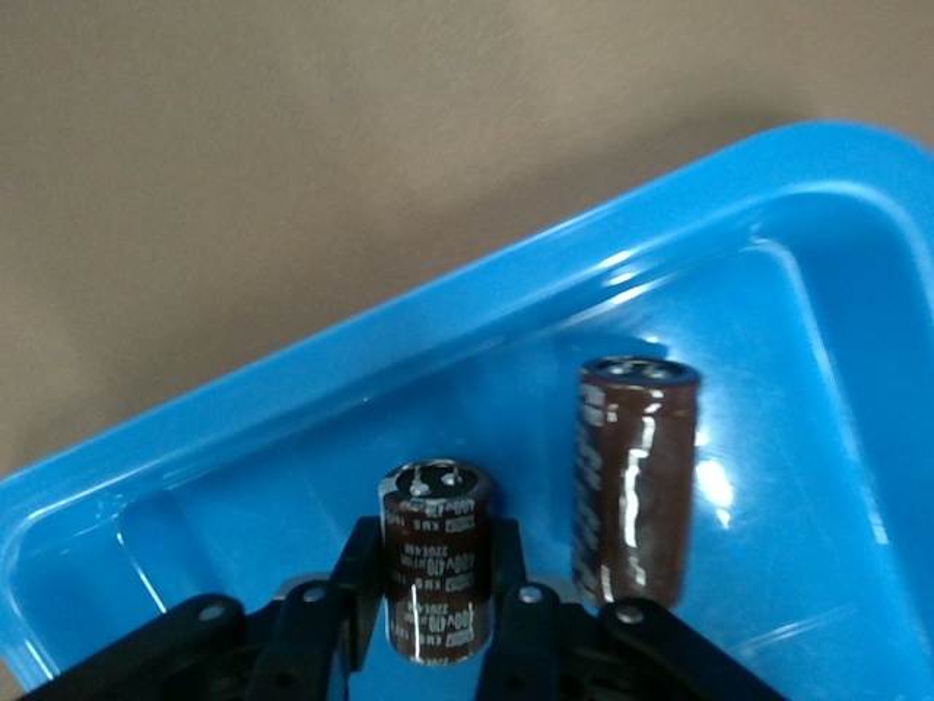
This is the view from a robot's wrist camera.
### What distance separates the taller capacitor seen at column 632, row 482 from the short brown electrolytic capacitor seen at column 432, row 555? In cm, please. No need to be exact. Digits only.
5

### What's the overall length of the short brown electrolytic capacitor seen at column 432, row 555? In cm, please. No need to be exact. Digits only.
5

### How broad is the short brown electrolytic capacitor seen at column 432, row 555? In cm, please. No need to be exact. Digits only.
3

